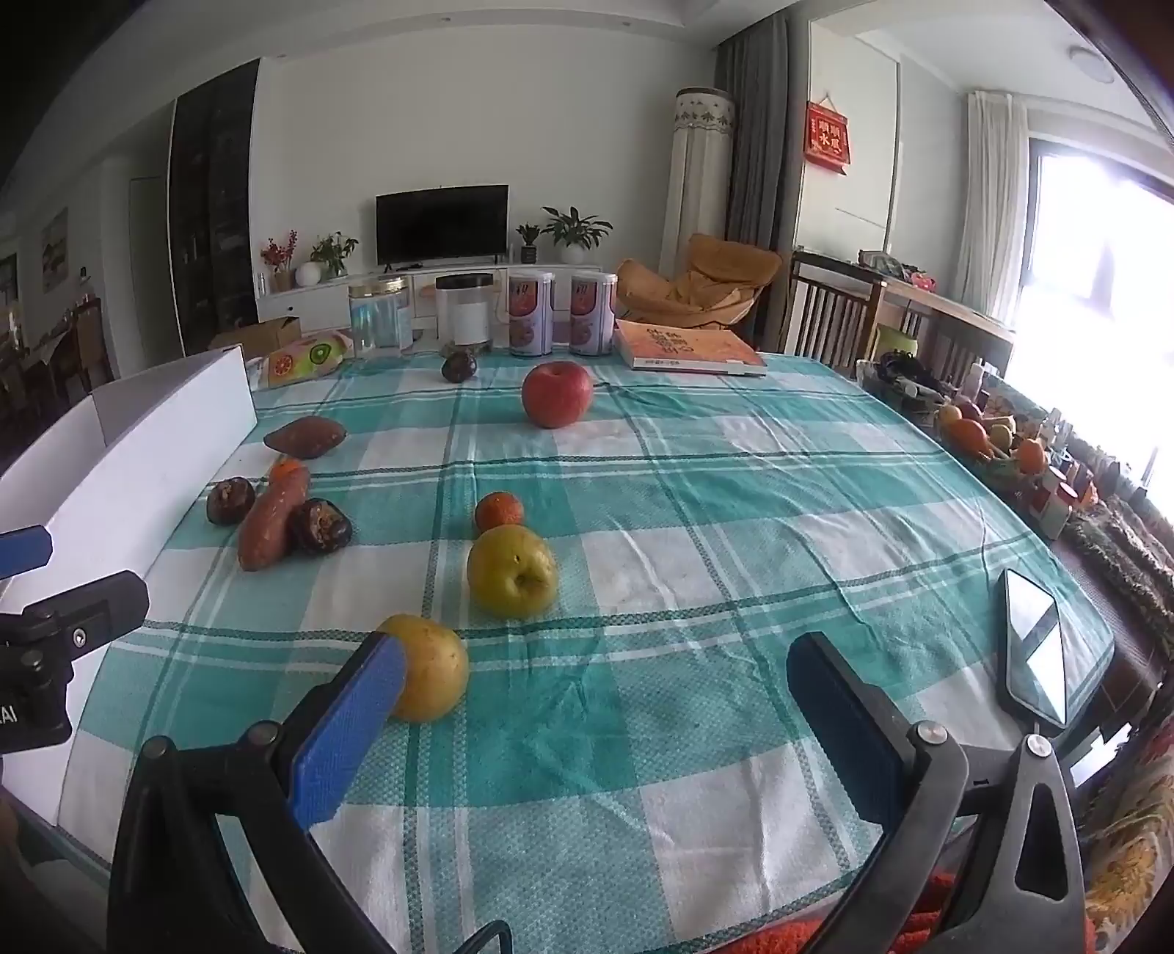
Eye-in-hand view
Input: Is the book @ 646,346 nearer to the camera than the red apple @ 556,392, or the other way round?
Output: The red apple.
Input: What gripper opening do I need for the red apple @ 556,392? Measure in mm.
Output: 66 mm.
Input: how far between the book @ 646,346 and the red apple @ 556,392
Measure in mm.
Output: 254 mm.
